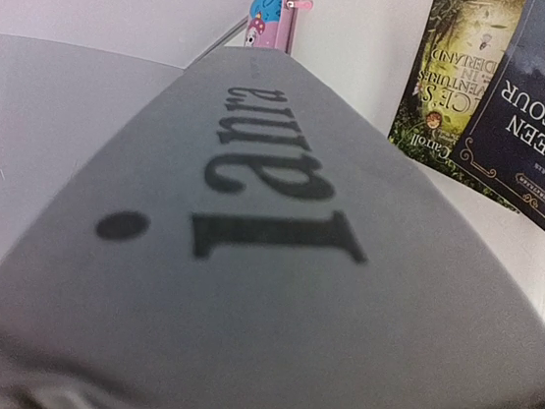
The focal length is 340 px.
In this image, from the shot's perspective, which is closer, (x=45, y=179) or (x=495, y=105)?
(x=495, y=105)

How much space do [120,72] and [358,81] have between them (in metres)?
0.73

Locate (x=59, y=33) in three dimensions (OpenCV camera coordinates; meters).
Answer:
(-0.533, -0.439, 0.666)

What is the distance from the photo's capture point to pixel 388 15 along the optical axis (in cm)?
34.0

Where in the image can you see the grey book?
(271, 271)

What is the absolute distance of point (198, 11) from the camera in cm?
63.1

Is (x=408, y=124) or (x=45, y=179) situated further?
(x=45, y=179)

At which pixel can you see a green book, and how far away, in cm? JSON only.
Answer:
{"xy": [443, 75], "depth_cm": 27.4}

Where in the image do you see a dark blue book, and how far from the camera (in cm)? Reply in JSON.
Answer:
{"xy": [536, 94], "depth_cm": 18.6}

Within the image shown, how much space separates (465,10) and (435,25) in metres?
0.04

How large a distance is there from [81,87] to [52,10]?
24.1cm

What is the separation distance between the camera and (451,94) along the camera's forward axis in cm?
26.7

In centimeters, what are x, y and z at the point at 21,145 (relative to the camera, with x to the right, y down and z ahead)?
(-62.2, -15.3, 67.2)

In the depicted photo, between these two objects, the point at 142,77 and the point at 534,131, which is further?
the point at 142,77

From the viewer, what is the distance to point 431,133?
284mm

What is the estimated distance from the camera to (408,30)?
0.32 meters

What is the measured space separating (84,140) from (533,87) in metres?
0.90

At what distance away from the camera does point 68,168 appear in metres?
0.75

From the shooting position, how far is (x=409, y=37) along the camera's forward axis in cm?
31.7

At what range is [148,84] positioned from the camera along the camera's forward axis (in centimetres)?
88.3
